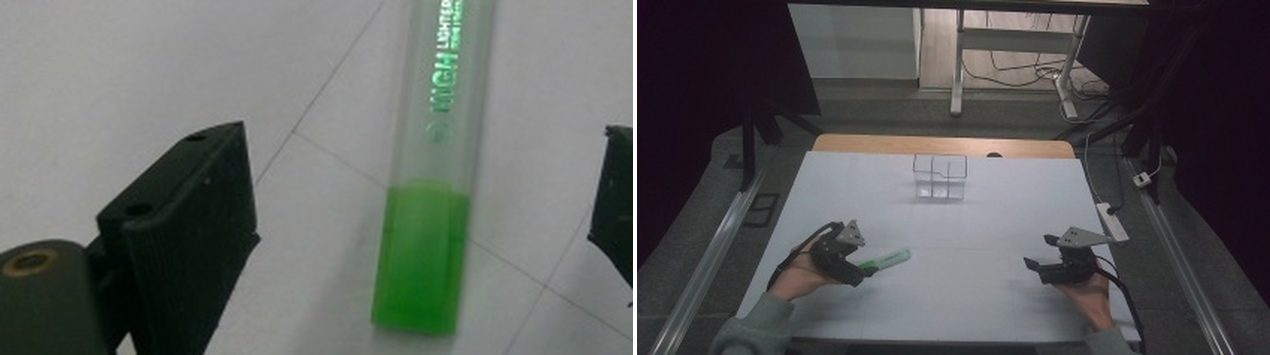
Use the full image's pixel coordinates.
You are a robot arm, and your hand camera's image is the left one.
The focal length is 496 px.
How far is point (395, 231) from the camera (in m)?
0.140
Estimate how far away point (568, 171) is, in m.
0.150
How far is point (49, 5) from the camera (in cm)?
17.9
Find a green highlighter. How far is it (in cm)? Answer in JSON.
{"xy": [431, 144], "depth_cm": 14.3}
